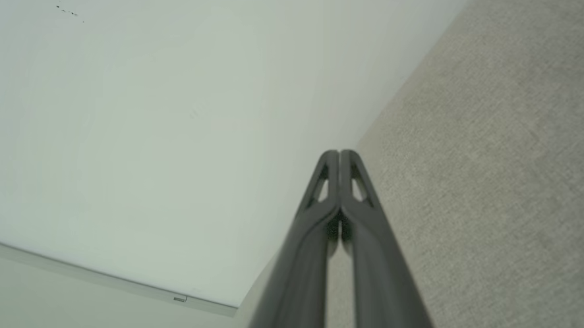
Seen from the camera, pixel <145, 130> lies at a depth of 69 centimeters.
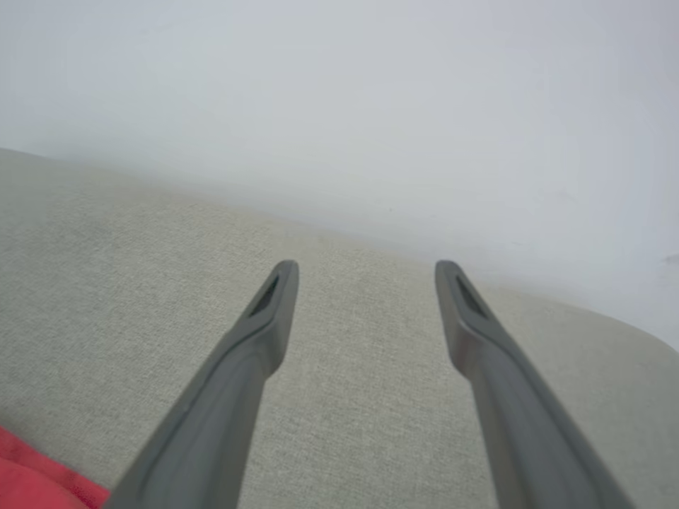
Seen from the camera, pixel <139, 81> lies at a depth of 56 centimeters.
